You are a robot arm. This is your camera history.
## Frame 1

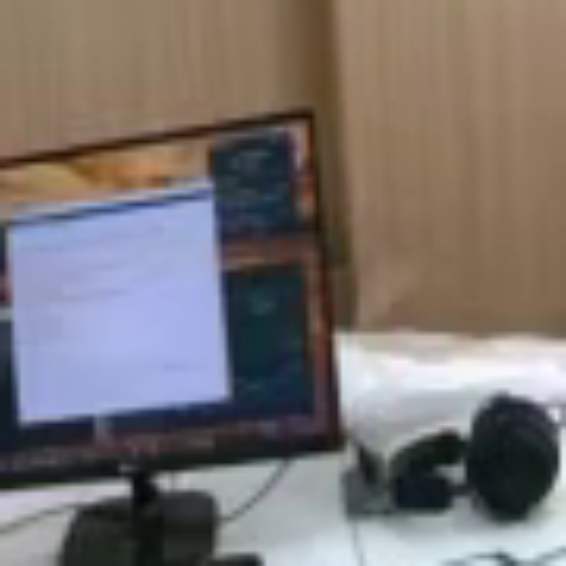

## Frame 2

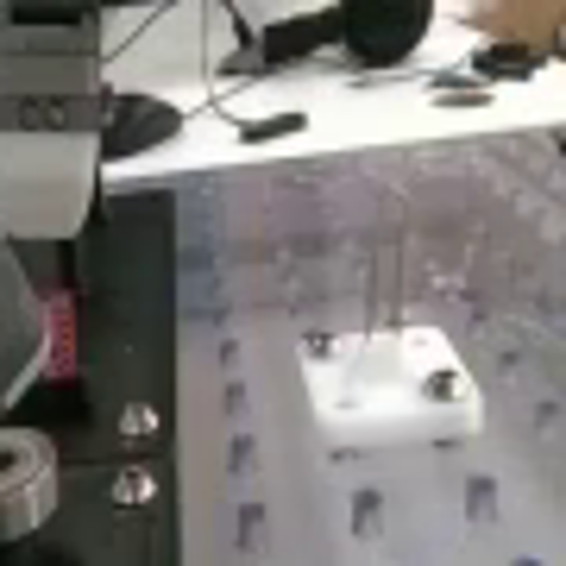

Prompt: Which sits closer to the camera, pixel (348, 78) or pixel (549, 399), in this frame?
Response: pixel (549, 399)

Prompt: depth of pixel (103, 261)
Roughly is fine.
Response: 0.30 meters

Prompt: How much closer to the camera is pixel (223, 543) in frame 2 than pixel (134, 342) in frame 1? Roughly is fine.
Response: 0.89 meters

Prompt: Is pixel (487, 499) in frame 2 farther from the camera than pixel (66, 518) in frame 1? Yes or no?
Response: no

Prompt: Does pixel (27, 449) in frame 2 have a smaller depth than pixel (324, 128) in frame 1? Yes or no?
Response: yes

